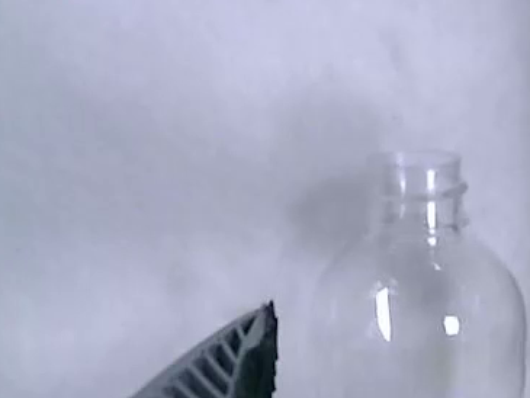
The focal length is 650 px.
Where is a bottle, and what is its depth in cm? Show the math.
Pixel: (418, 311)
Endpoints: (320, 362), (522, 362)
Size in the image = 522 - 320 = 202 px
Physical size ≈ 4.8 cm
Depth = focal length · physical size / size in the image = 650 · 4.8 / 202 = 15.4 cm
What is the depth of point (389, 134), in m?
0.14
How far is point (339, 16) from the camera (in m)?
0.14
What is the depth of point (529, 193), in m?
0.14
